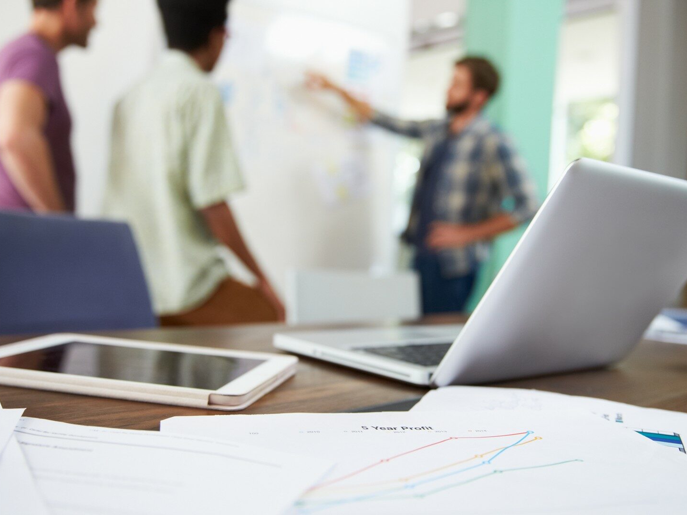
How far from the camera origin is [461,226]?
2.82 m

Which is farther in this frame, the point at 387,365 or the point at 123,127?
the point at 123,127

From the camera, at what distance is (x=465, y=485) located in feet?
1.06

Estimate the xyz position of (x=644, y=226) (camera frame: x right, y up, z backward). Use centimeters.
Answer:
(30, 3, -59)

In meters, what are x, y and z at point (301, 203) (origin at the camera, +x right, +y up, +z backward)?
(-0.18, 0.23, -2.59)

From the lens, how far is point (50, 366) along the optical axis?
1.79 ft

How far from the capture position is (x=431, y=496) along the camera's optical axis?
0.31m

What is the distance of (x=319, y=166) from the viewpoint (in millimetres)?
2656

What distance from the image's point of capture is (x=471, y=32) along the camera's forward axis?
316 centimetres

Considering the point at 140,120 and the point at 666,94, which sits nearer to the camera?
the point at 140,120

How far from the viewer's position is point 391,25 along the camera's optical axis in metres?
2.92

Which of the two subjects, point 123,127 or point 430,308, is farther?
point 430,308

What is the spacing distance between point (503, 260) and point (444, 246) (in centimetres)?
49

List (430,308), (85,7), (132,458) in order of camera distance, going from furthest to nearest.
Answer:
(430,308) > (85,7) > (132,458)

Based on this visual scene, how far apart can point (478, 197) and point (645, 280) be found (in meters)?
2.19

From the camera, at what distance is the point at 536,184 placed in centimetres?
327

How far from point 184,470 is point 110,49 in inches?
77.3

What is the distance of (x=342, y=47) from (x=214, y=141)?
2.87ft

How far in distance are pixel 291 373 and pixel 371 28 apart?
2.50 m

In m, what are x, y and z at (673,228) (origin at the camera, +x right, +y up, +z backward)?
(0.35, 0.03, -0.63)

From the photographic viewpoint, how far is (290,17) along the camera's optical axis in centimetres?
251

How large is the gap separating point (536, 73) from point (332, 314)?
7.08ft

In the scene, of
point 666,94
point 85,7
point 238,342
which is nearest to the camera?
point 238,342
